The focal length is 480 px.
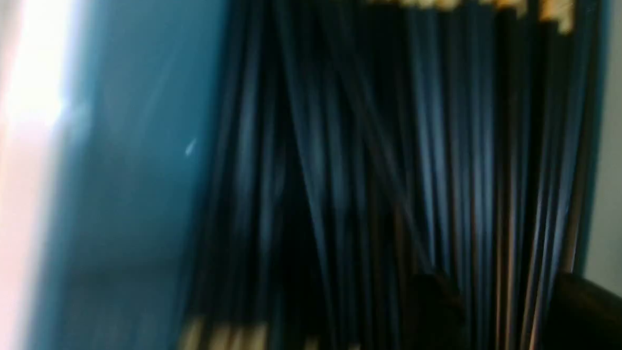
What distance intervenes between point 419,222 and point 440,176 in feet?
0.070

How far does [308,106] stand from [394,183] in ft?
0.158

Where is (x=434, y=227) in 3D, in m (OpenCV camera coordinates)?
(0.052, 0.022, 0.201)

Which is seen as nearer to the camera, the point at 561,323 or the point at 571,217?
the point at 561,323

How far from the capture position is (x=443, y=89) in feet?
0.665

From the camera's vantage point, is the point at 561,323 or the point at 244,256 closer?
the point at 561,323

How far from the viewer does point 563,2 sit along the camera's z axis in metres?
0.208

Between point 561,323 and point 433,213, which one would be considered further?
point 433,213

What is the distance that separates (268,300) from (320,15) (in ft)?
0.393

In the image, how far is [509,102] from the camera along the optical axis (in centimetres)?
20.4

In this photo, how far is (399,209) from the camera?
0.658 feet

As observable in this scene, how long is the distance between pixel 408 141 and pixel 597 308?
0.117 m

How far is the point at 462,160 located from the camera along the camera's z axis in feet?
0.665

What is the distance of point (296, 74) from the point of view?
19.8 cm

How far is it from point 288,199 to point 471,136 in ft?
0.269

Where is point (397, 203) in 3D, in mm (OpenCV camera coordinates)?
(36, 12, 200)

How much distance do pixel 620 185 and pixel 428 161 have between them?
0.280 ft

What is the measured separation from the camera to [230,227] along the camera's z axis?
19.7 centimetres

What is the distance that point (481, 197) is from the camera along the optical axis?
20.3cm

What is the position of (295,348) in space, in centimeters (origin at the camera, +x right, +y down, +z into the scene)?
(-0.7, 7.2, 19.7)

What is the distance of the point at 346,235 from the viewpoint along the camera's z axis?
19.9 cm
